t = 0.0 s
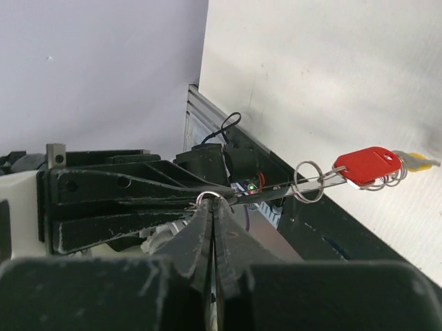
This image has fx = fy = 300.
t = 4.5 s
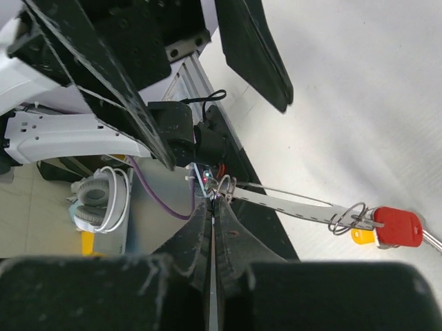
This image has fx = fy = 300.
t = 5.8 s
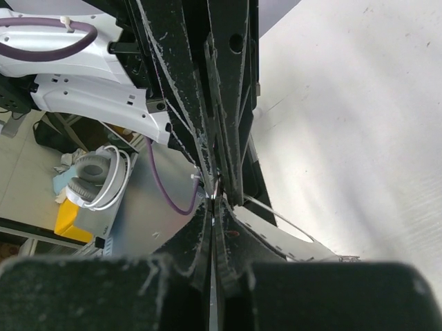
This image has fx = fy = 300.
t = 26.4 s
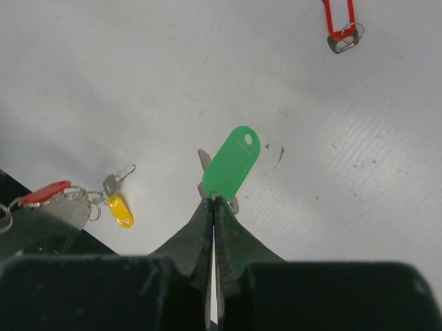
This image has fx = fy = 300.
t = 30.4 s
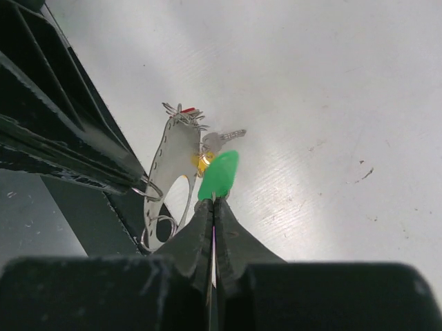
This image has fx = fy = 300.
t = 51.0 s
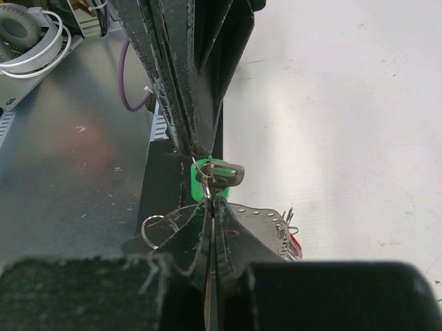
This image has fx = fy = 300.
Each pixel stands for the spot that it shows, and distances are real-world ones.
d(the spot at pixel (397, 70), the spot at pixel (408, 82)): 29 mm
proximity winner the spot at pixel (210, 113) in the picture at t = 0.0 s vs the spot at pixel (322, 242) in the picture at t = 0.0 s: The spot at pixel (322, 242) in the picture at t = 0.0 s
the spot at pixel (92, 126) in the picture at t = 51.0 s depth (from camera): 560 mm
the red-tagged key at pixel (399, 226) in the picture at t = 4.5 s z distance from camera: 268 mm
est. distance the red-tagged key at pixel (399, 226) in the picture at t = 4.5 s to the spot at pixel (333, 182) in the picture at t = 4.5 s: 93 mm
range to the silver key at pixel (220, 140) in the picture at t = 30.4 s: 359 mm
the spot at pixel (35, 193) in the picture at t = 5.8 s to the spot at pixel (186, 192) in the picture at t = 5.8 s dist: 2355 mm
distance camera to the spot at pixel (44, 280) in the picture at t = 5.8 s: 31 mm
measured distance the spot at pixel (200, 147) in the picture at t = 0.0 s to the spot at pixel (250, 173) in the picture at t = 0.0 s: 103 mm
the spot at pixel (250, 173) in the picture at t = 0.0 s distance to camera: 537 mm
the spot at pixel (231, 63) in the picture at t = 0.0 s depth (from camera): 580 mm
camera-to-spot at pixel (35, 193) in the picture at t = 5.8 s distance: 2432 mm
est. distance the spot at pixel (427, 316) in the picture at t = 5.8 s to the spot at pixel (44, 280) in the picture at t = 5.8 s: 39 mm
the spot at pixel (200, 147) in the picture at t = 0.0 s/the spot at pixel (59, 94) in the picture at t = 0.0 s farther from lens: The spot at pixel (59, 94) in the picture at t = 0.0 s
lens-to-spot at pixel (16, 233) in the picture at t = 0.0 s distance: 182 mm
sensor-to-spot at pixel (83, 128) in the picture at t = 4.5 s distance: 416 mm
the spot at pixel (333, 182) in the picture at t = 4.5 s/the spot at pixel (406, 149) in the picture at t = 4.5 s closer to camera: The spot at pixel (406, 149) in the picture at t = 4.5 s
